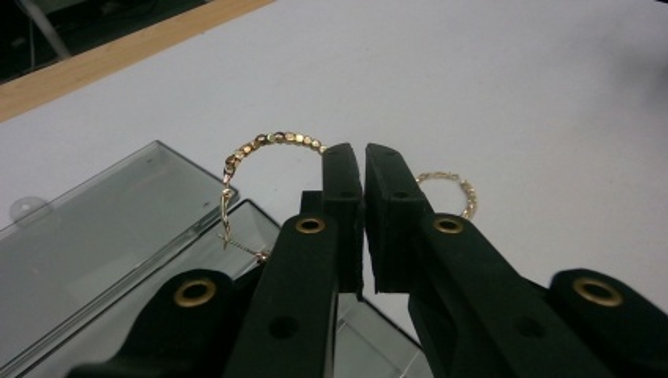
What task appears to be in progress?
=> Handling gold-coloured jewellery with a gripper
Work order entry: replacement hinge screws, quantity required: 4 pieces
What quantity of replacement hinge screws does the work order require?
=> The work order requires 4 pieces.
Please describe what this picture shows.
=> A black two-fingered gripper is positioned over a pale surface, with gold-coloured beaded jewellery and a clear plastic case in view.
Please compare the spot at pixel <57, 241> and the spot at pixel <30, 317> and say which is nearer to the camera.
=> the spot at pixel <30, 317>
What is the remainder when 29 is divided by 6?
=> The remainder is 5.
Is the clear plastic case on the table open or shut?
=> Open
